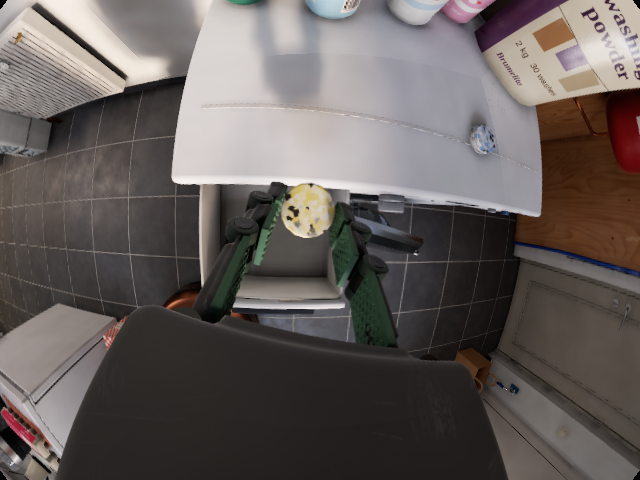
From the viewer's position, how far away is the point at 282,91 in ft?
0.722

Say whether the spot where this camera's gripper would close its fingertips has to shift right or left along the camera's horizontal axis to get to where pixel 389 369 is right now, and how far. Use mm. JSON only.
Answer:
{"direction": "right", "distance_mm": 25}

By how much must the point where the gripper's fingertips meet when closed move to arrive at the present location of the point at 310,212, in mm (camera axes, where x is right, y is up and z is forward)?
(2, 5, 7)

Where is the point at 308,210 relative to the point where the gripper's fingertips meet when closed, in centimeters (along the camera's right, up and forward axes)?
(0.0, 0.6, 0.7)

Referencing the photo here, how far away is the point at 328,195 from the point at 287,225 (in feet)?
0.125

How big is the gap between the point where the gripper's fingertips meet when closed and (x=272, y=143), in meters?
0.110

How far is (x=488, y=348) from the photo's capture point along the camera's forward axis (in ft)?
4.943

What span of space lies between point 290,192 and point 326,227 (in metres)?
0.038

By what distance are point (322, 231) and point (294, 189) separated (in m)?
0.038

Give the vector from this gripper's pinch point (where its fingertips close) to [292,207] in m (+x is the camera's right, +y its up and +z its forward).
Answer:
(-0.012, 0.008, 0.005)

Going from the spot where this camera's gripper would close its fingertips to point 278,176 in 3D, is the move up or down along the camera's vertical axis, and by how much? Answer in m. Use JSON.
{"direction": "up", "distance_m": 0.049}

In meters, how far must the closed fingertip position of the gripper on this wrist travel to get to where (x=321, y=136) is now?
0.115

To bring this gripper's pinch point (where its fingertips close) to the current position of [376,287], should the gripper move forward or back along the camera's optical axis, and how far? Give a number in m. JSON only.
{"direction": "back", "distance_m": 0.065}

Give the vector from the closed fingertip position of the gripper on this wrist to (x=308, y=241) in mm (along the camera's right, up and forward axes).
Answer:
(-10, -18, 214)

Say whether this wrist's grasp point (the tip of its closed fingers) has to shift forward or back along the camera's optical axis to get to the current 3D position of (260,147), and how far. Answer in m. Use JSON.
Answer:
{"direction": "forward", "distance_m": 0.057}

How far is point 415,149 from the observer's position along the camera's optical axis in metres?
0.254

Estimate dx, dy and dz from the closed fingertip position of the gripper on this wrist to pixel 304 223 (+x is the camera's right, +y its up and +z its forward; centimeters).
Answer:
(-0.3, -0.4, 0.8)

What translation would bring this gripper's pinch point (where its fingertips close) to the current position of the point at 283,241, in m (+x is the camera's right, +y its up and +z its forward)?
(-0.049, -0.018, 0.207)

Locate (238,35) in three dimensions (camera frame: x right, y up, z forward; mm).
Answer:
(-97, 245, 198)

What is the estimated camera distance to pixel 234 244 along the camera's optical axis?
9.5 centimetres
